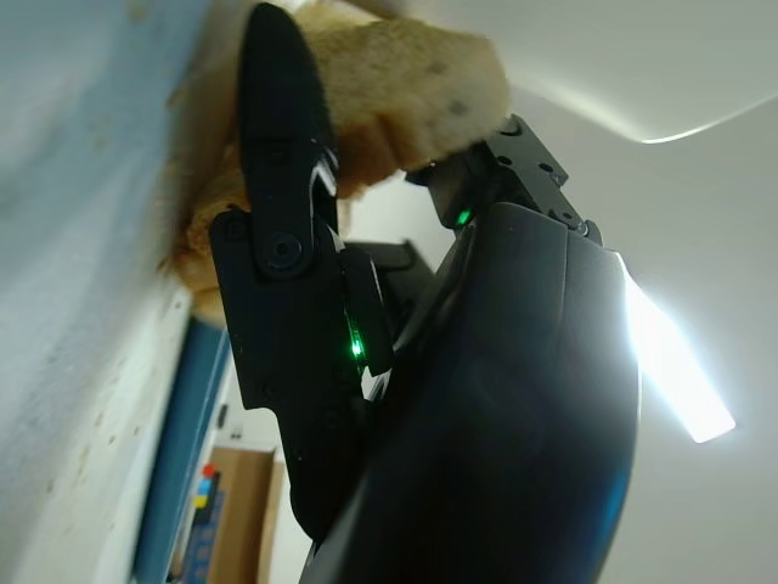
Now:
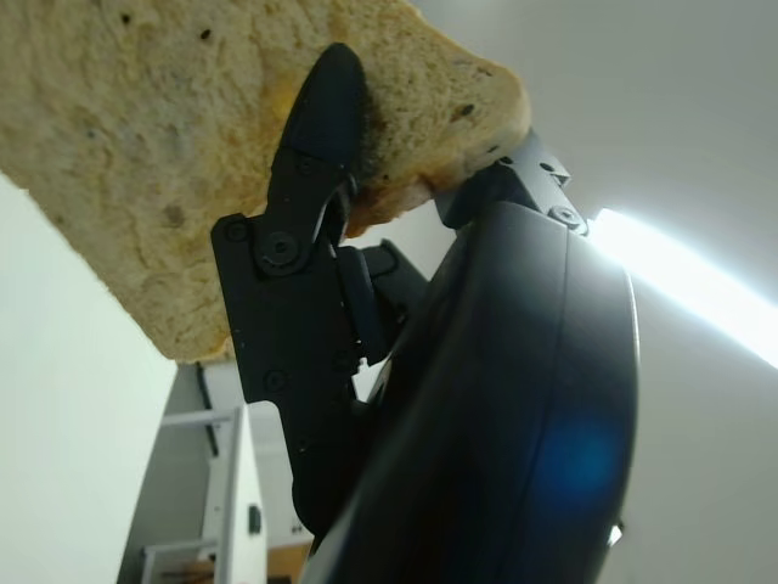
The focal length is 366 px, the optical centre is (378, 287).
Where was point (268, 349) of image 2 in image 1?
on the gripper
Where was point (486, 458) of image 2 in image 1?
on the gripper
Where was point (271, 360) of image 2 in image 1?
on the gripper
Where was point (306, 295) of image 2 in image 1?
moved
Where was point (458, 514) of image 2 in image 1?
on the gripper
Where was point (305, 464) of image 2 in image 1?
on the gripper
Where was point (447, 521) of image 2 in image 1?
on the gripper
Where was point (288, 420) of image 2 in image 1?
on the gripper
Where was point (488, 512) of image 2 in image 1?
on the gripper
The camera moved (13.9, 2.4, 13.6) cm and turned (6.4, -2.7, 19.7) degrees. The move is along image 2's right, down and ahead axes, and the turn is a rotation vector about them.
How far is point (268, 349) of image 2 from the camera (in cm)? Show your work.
Same point in image 1: it moves with the camera, so can't triangulate
Depth by eye ≈ 7.6 cm
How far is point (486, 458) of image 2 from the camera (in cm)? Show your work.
Same point in image 1: it moves with the camera, so can't triangulate
Depth by eye ≈ 5.3 cm
